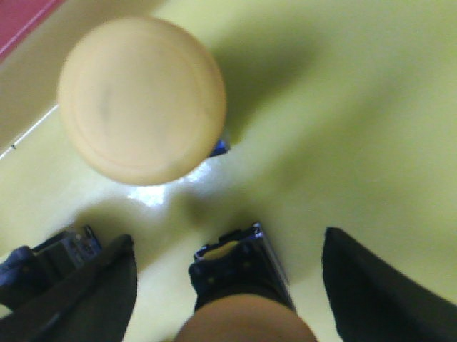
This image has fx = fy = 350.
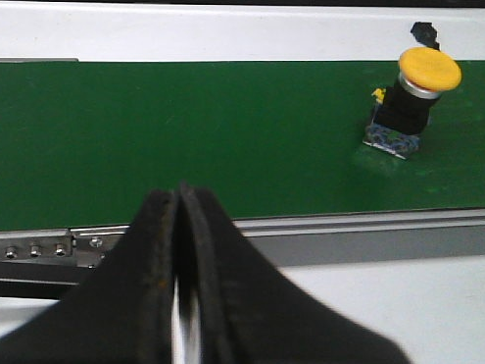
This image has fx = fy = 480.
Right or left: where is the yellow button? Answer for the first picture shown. Left
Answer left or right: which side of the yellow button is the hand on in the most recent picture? Left
